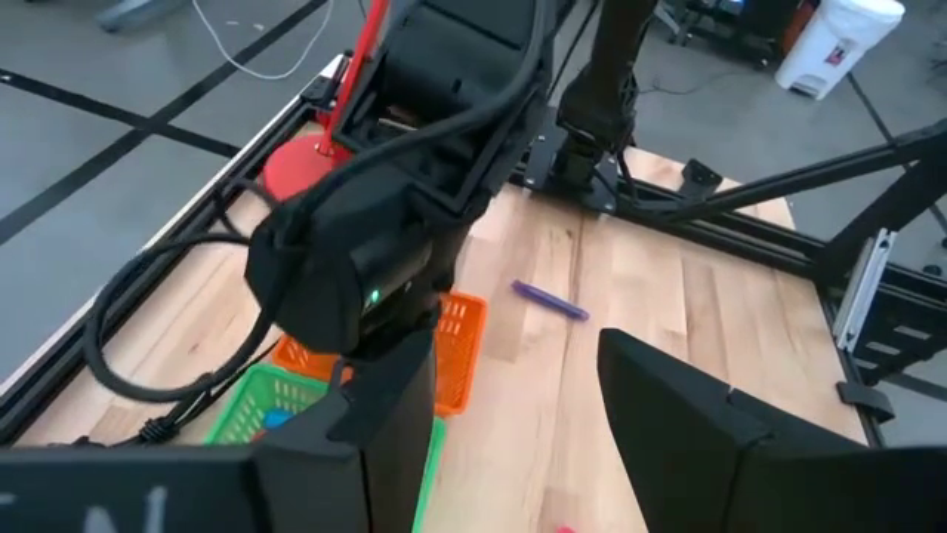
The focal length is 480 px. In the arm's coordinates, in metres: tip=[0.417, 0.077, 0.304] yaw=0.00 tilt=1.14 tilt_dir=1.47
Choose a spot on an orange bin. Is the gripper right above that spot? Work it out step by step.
Orange bin: pixel (459, 333)
Where the gripper would land: below the picture
Error right in the picture ~ 0.027 m
Error up in the picture ~ 0.213 m
Picture right, in the arm's axes = (cos(yaw), sin(yaw)) = (cos(0.00), sin(0.00)) = (1.000, 0.000)
Picture up, in the arm's axes = (-sin(yaw), cos(yaw)) = (0.000, 1.000)
Move = error right * picture right + error up * picture up = 0.027 * (1.000, 0.000) + 0.213 * (0.000, 1.000) = (0.027, 0.213) m
New position = tip + move = (0.417, 0.077) + (0.027, 0.213) = (0.444, 0.290) m
Length of the move = sqrt(0.027**2 + 0.213**2) = 0.215 m
Lined up (within 0.02 m)? 0.215 >= 0.02, so no
